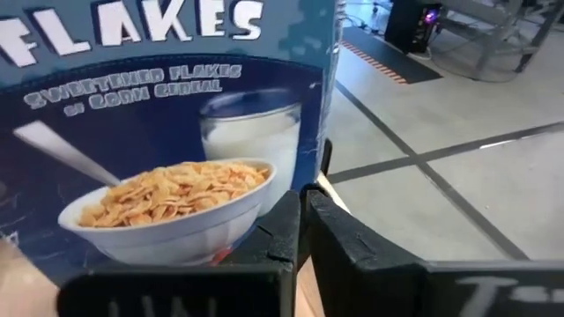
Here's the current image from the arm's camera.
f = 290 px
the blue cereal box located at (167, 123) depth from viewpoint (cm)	15.6
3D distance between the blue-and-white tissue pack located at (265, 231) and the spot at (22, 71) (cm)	No blue-and-white tissue pack in view
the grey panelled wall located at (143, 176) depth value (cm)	Not in view
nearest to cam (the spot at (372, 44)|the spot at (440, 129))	spot at (440, 129)
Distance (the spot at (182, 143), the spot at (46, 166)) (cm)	6.7
